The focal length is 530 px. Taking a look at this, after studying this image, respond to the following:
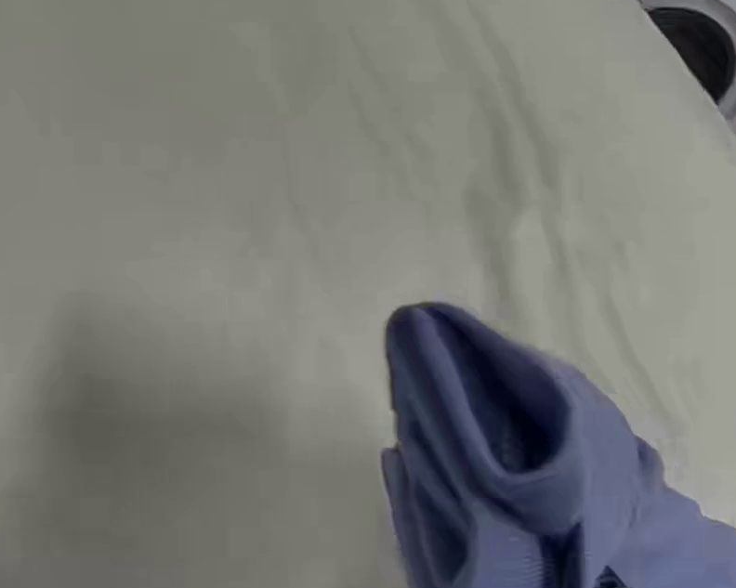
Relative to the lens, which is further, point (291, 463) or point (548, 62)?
point (548, 62)

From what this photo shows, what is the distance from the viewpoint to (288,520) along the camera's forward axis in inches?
5.98

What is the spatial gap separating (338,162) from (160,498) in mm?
135

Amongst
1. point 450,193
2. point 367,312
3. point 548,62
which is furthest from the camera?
point 548,62

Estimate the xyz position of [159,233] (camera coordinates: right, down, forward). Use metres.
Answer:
(-0.064, -0.018, 0.156)

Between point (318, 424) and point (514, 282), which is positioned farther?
point (514, 282)

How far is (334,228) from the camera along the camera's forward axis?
194 mm

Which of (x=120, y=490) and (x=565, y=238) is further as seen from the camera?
(x=565, y=238)

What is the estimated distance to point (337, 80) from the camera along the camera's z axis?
21.9 centimetres

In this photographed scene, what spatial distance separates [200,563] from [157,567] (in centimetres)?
1.2

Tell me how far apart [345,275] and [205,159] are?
63mm

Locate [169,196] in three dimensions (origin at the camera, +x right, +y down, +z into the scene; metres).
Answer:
(-0.063, -0.030, 0.161)

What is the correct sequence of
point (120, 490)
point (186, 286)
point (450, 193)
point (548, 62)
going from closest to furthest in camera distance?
point (120, 490) < point (186, 286) < point (450, 193) < point (548, 62)

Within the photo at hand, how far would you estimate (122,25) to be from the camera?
165 millimetres

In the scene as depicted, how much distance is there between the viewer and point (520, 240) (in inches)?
10.31

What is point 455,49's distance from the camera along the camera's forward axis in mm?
287

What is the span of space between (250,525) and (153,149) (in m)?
0.117

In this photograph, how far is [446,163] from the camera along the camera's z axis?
24.5cm

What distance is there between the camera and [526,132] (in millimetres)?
303

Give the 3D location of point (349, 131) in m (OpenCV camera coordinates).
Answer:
(-0.010, -0.066, 0.214)

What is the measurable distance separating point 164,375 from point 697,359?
37.6 centimetres

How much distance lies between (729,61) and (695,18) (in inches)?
6.29

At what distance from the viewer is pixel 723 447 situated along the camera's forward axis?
0.333 m
